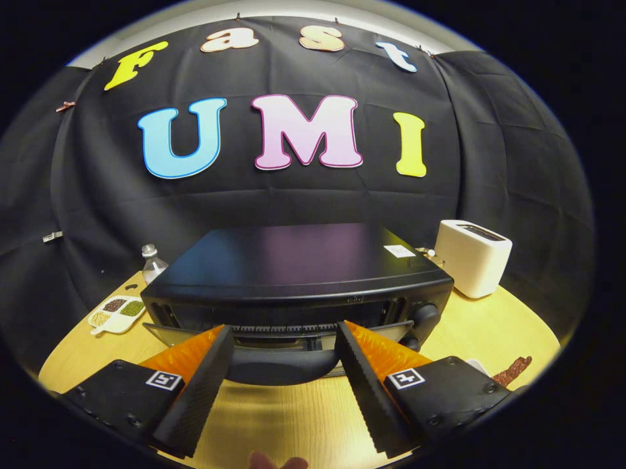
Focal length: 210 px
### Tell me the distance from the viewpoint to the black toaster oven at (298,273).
That's 20.7 centimetres.

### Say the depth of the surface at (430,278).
Maybe 19.2 centimetres.

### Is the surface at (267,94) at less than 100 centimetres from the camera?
yes

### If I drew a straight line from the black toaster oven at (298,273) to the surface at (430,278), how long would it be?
Around 13.8 centimetres, point to point.

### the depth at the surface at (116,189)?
Roughly 50.0 centimetres.

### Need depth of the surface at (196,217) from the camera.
It's 62.0 centimetres away.

